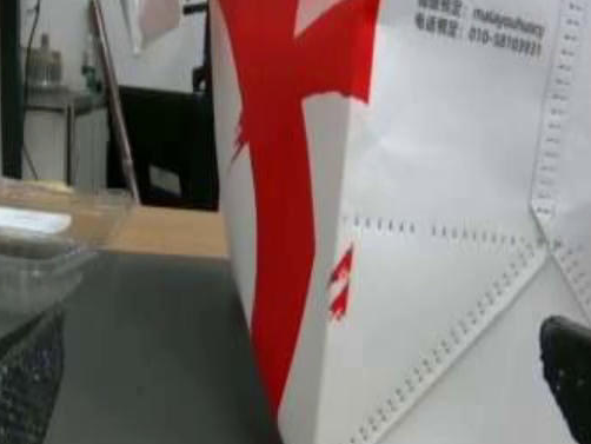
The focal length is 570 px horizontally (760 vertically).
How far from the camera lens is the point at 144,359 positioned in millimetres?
359

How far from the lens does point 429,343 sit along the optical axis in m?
0.229

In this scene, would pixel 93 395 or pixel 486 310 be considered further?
pixel 93 395

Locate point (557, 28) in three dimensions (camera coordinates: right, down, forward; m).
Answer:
(0.098, -0.054, 0.229)

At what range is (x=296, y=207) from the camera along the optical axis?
0.816 ft

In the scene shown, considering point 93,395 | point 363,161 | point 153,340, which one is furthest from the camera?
point 153,340

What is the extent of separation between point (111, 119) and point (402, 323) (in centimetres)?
247.9

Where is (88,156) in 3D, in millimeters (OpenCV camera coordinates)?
(-797, -189, 2134)

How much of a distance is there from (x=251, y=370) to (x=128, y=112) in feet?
7.966

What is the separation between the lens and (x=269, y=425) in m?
0.300

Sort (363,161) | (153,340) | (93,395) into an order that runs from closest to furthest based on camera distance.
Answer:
(363,161) < (93,395) < (153,340)

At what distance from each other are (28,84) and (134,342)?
1.608 metres

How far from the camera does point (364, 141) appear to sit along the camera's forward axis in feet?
0.700

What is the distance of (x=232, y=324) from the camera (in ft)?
1.426

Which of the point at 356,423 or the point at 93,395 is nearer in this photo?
the point at 356,423

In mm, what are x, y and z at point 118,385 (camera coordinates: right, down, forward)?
(-106, 73, 322)

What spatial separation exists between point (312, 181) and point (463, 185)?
59mm

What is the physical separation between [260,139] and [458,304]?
109 mm

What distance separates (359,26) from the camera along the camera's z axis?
0.210m

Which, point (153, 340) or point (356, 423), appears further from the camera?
point (153, 340)

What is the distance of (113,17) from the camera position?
2526 millimetres

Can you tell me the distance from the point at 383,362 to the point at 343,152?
65 millimetres

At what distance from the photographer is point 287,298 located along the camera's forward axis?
25.4cm
